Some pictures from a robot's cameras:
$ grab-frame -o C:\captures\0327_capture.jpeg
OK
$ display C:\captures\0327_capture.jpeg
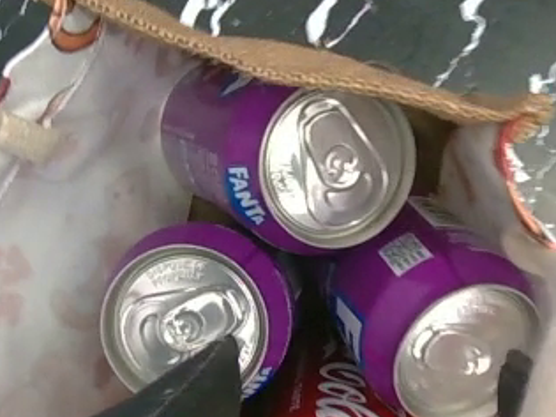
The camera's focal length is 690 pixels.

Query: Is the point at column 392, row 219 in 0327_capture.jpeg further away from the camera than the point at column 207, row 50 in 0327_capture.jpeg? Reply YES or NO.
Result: YES.
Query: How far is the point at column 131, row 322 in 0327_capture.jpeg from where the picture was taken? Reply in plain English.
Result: It's roughly 0.226 m from the lens.
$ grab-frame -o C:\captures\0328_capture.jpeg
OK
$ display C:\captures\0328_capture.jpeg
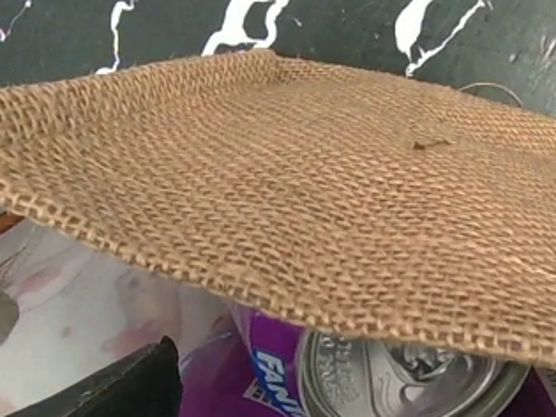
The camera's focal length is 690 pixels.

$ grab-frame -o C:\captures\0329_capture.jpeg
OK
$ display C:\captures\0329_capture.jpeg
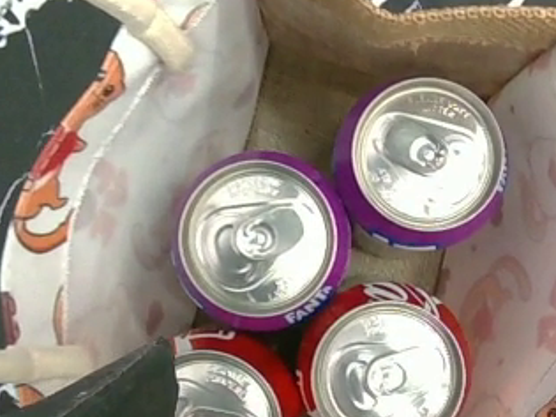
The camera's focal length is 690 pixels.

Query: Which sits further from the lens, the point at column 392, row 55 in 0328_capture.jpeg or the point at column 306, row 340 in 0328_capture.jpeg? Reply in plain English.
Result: I'd go with the point at column 392, row 55 in 0328_capture.jpeg.
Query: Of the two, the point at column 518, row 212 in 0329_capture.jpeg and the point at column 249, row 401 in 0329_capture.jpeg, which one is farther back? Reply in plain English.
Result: The farther one is the point at column 518, row 212 in 0329_capture.jpeg.
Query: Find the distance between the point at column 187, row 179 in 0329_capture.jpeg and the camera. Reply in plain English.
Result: It's about 0.309 m away.
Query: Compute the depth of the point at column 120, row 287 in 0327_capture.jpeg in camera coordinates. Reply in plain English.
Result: Estimated at 0.227 m.
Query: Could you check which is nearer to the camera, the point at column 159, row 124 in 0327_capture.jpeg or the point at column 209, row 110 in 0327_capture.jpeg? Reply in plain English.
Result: The closer one is the point at column 209, row 110 in 0327_capture.jpeg.
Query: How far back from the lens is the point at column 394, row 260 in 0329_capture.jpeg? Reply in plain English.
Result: The camera is 0.346 m from the point at column 394, row 260 in 0329_capture.jpeg.
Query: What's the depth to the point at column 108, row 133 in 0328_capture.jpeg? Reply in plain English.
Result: The point at column 108, row 133 in 0328_capture.jpeg sits about 0.134 m away.
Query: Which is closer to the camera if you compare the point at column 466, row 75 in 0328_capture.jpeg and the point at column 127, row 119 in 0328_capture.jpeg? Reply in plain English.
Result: The point at column 127, row 119 in 0328_capture.jpeg, by the look of it.
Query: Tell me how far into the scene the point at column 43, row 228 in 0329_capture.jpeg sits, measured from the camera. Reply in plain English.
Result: 0.223 m from the camera.
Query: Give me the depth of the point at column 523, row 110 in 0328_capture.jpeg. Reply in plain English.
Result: 0.221 m, roughly.
